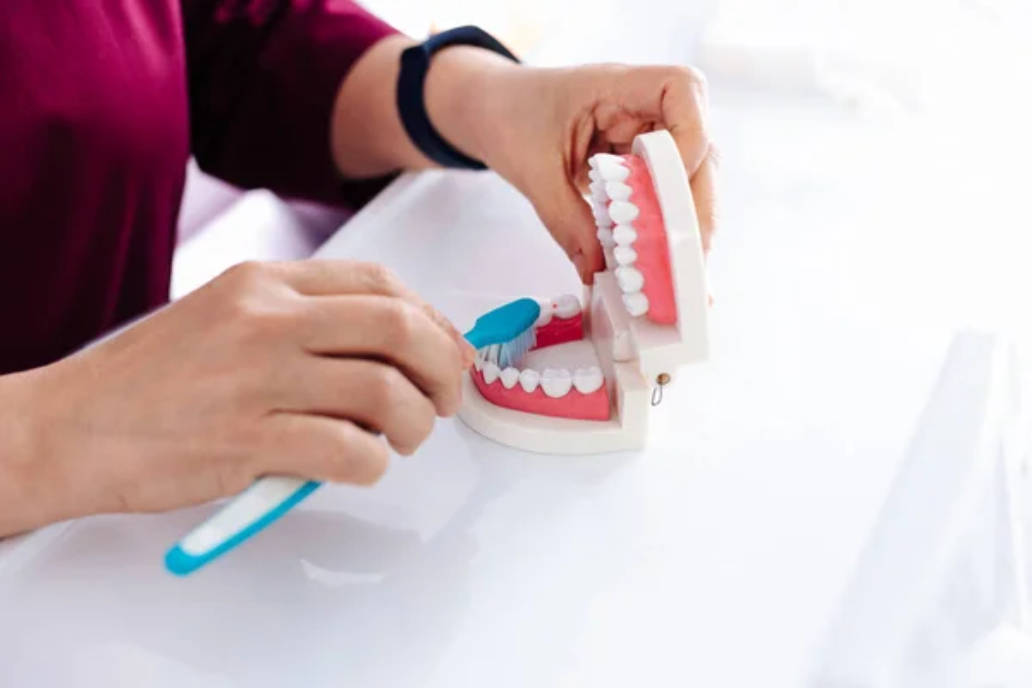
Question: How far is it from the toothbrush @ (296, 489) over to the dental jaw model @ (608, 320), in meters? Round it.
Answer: ~0.14 m

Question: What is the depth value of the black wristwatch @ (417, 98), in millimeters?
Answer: ~850 mm

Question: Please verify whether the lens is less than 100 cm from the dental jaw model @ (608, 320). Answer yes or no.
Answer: Yes

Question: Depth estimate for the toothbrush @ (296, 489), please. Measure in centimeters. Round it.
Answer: ~63 cm

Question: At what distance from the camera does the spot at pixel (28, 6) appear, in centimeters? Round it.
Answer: ~78 cm

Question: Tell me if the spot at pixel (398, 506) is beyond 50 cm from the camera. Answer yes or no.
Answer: Yes

